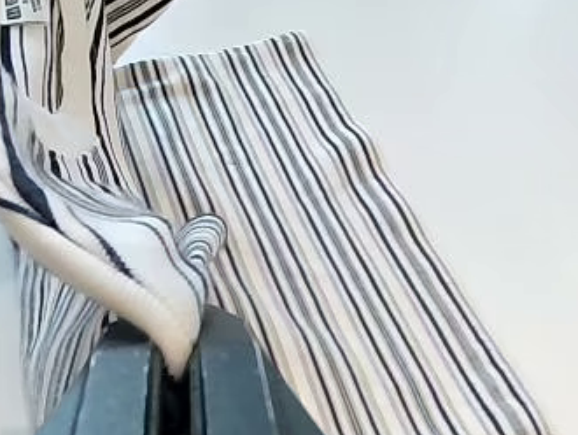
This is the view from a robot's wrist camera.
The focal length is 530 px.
Q1. how far away is the surface at (354, 372) from the camera in this shot
A1. 27.0 centimeters

Q2. how far between the surface at (333, 100) and the surface at (354, 372)
A2. 20.1 centimeters

Q3. Which has the larger depth value, the surface at (225, 278) or the surface at (162, 90)?
A3. The surface at (162, 90)

Q4. Range to the surface at (333, 100)?
A4. 39.5 centimeters

